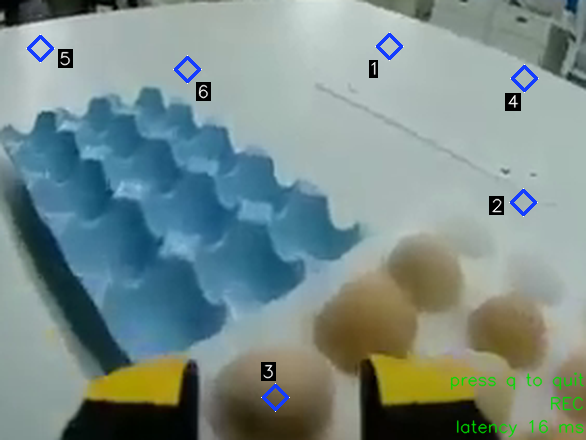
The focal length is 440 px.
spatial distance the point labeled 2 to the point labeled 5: 598 mm.
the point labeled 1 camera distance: 687 mm.
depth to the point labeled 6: 477 mm.
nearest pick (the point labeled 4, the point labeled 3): The point labeled 3.
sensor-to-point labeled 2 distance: 341 mm.
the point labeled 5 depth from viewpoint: 484 mm.
